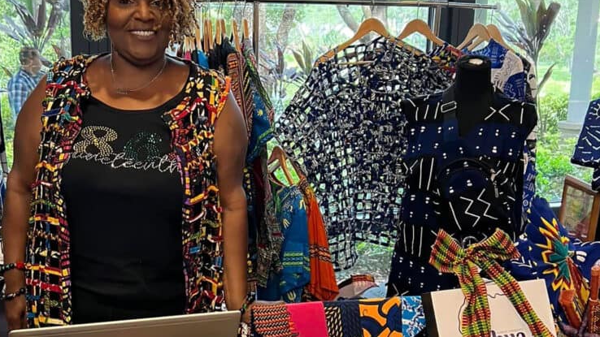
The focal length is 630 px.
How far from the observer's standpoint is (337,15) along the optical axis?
2.69 m

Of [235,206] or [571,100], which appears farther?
[571,100]

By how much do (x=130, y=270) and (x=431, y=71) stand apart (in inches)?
52.8

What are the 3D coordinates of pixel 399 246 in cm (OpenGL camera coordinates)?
(26, -20, -166)

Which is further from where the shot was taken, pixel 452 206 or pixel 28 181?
pixel 452 206

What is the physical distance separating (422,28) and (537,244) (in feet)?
3.52

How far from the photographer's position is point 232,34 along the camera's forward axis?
1.90 meters

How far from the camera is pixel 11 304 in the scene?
1272 mm

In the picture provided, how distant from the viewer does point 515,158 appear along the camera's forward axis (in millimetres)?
1539

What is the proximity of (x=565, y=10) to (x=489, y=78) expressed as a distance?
1.57 m

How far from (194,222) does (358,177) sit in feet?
3.28

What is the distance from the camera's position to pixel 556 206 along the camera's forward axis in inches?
118

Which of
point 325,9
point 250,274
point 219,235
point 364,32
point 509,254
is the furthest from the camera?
point 325,9

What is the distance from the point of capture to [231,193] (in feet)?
4.33

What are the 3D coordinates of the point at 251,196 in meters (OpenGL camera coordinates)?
(-0.13, -0.08, -1.74)

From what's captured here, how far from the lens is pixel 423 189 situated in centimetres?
159

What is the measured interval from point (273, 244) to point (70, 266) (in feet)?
2.16

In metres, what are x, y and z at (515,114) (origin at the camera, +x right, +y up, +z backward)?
(0.52, 0.13, -1.56)

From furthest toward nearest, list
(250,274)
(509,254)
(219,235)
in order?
(250,274) > (219,235) > (509,254)

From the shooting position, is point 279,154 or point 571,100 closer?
point 279,154

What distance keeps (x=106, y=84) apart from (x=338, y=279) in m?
1.45

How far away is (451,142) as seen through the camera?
1558 millimetres

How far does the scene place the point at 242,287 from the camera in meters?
1.35
